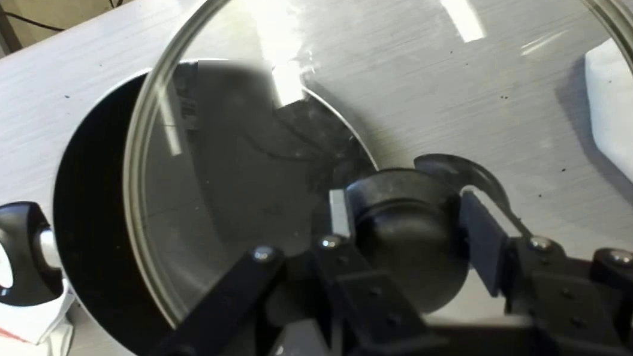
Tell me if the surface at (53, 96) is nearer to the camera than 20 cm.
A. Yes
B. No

B.

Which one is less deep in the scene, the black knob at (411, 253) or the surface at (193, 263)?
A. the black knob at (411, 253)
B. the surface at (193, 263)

A.

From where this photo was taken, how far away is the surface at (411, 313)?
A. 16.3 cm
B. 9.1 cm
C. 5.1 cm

B.

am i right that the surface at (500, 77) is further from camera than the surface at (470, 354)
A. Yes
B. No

A.

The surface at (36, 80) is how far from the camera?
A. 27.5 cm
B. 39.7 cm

B.

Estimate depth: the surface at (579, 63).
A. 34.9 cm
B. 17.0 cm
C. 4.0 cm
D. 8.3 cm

A.

